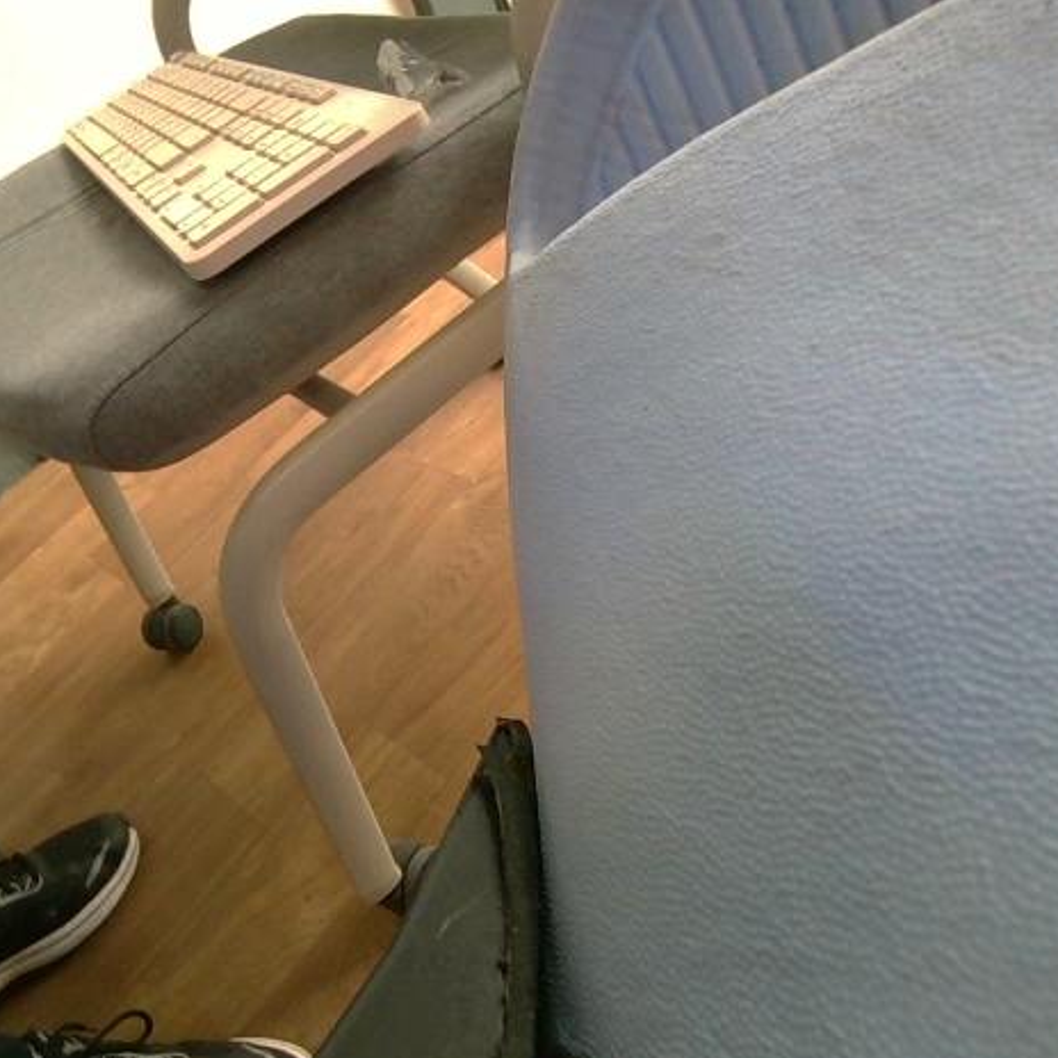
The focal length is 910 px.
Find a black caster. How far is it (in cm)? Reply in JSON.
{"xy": [174, 625], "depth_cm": 90.6}
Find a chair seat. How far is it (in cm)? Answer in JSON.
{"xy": [78, 338], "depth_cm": 43.8}
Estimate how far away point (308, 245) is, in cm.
41.1
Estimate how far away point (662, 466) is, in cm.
6.9
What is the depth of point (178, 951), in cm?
71.5
